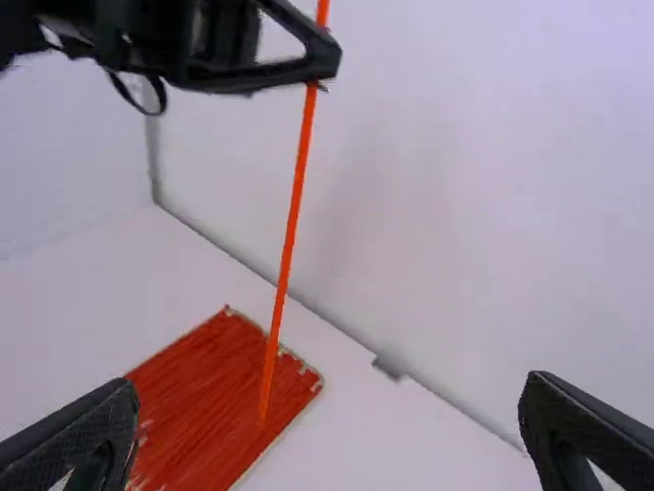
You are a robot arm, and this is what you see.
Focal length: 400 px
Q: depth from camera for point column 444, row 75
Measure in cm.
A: ~55.1 centimetres
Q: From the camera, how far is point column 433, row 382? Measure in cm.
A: ~78.2 centimetres
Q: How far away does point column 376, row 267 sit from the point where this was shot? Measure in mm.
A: ~754 millimetres
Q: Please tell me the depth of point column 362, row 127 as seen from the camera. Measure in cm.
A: ~65.5 centimetres
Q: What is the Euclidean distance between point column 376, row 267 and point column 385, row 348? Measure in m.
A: ~0.183 metres
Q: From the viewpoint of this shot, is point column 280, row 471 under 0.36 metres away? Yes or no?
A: no
